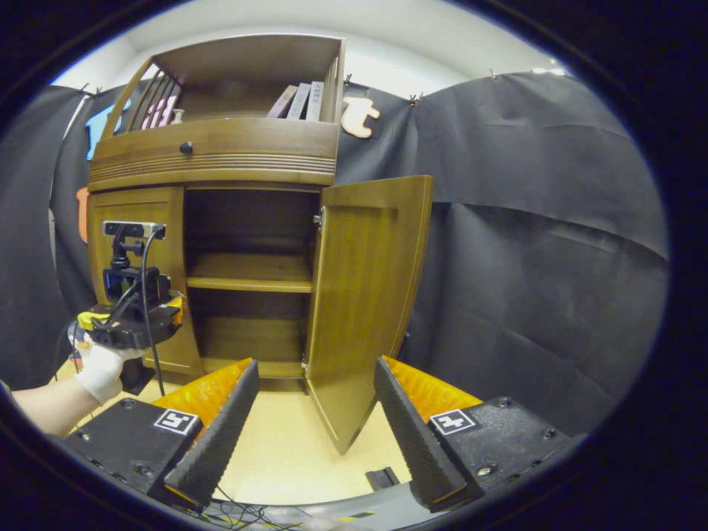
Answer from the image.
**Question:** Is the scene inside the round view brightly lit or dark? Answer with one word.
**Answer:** Bright

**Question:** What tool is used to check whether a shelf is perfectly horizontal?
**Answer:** A spirit level

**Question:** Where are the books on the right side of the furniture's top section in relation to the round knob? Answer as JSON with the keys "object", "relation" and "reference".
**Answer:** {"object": "books", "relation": "above and to the right of", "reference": "round knob"}

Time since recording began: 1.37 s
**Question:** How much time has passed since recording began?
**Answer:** 1.37 seconds

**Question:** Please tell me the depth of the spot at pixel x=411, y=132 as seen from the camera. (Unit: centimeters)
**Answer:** roughly 104.6 cm

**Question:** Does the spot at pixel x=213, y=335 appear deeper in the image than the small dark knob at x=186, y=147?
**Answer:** yes

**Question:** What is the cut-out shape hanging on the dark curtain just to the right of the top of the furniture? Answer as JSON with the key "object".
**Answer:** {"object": "letter t"}

